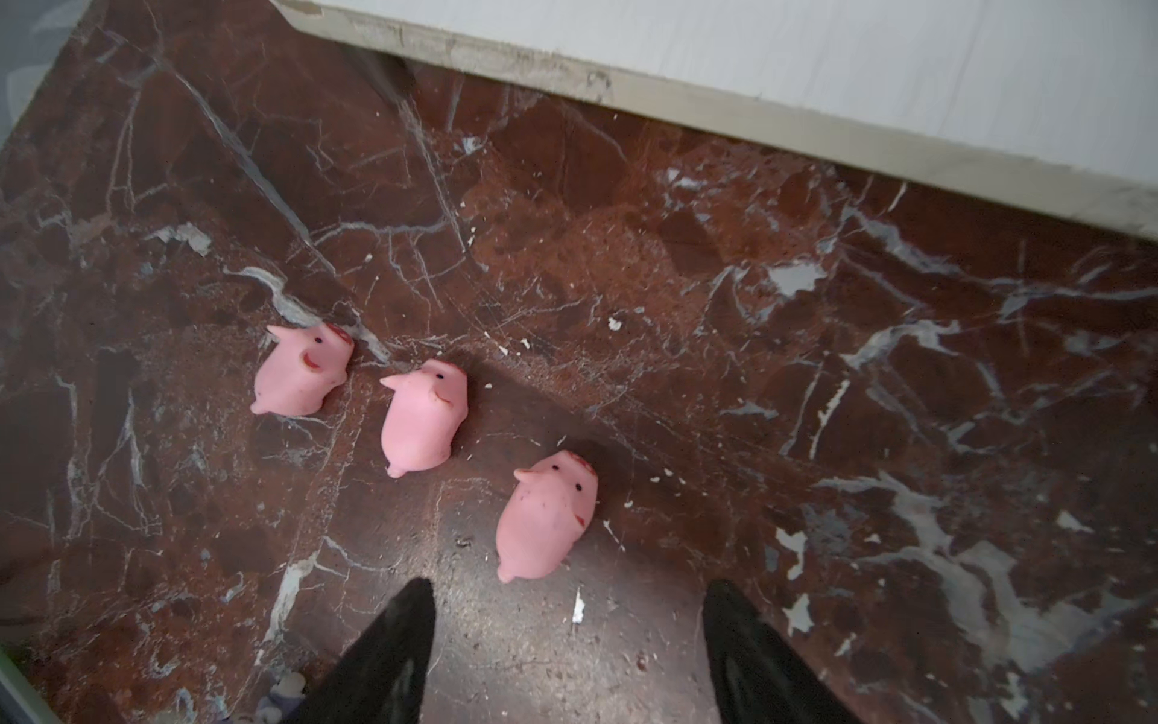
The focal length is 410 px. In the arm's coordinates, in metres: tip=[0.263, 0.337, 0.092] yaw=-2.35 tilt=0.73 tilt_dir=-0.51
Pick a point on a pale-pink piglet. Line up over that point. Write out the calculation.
Pale-pink piglet: at (549, 511)
Going straight down, the gripper lands at: (604, 540)
Offset right in the image ≈ -0.018 m
Offset up in the image ≈ 0.014 m
Image right, in the arm's axes = (cos(yaw), sin(yaw)) = (cos(-2.35), sin(-2.35)) = (-0.703, -0.711)
Image up, in the arm's axes = (-sin(yaw), cos(yaw)) = (0.711, -0.703)
Move = offset right × image right + offset up × image up = -0.018 × (-0.703, -0.711) + 0.014 × (0.711, -0.703) = (0.023, 0.003) m
New position = tip + move = (0.263, 0.337) + (0.023, 0.003) = (0.286, 0.340) m
Distance to move = √(0.023² + 0.003²) = 0.023 m
Lined up before the move (within 0.02 m)? 0.023 ≥ 0.02, so no
